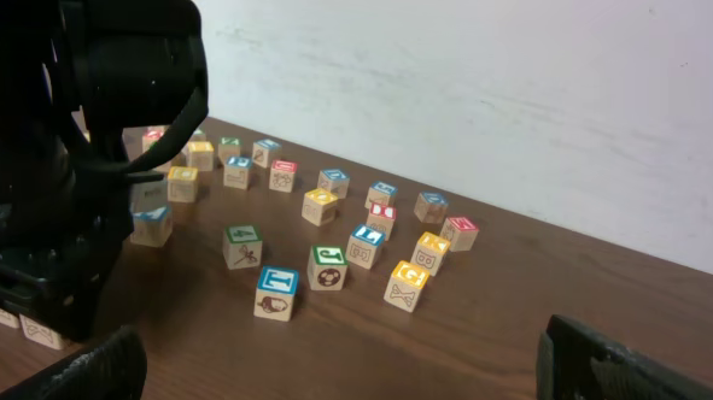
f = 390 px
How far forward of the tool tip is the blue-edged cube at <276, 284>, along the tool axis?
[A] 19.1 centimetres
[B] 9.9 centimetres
A
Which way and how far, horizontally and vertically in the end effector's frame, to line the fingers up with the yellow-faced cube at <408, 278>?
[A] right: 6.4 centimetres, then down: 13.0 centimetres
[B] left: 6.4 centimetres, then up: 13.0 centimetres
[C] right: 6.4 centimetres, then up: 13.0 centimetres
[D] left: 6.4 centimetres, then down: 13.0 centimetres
A
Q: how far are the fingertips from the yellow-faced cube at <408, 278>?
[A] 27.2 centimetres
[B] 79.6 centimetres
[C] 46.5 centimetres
A
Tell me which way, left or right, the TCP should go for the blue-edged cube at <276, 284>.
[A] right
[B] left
B
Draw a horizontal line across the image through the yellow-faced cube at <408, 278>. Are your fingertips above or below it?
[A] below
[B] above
A
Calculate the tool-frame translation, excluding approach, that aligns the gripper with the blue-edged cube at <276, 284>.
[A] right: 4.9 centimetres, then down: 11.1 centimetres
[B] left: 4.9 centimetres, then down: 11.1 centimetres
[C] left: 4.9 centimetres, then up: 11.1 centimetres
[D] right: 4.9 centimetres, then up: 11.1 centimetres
B
